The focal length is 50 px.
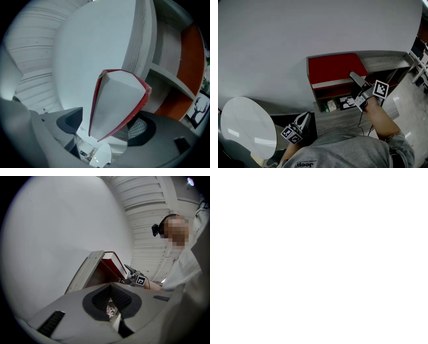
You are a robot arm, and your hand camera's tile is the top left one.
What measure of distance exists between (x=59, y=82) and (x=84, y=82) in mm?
638

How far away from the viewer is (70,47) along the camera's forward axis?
0.33m

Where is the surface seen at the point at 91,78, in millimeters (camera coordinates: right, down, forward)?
(-85, -35, 308)

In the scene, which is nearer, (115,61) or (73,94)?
(115,61)

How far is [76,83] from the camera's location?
1.294 ft

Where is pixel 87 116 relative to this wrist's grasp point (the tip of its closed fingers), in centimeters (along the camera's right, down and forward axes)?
(-18.2, 30.9, 37.2)

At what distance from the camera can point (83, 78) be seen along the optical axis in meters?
0.34

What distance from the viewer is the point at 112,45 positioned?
0.669ft

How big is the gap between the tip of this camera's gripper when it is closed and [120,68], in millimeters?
185

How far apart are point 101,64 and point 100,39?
14.1 centimetres

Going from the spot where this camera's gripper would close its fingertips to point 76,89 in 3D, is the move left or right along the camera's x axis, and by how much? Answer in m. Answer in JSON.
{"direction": "left", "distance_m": 0.264}

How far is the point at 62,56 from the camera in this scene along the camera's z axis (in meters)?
0.41

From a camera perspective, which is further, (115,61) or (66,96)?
(66,96)

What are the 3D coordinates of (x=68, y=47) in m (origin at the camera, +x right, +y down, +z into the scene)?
(-0.332, -0.329, 0.335)

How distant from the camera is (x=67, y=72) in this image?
1.407 ft

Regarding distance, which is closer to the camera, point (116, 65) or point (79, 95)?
point (116, 65)

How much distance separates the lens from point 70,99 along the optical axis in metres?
0.56

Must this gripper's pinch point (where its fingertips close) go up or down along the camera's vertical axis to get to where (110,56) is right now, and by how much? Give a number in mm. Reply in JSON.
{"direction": "up", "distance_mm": 183}

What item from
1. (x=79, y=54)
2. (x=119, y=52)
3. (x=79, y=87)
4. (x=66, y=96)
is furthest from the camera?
(x=66, y=96)

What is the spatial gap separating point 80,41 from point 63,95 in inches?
32.12

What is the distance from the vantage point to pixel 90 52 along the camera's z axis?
262 millimetres

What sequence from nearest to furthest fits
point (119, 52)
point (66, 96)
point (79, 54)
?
point (119, 52)
point (79, 54)
point (66, 96)

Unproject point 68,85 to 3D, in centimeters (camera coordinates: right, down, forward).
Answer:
(-38.7, 2.3, 47.3)

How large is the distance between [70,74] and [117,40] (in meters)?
0.46

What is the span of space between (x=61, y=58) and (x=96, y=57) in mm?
501

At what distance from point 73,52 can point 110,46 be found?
0.30 m

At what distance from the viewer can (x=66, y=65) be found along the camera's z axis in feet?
1.34
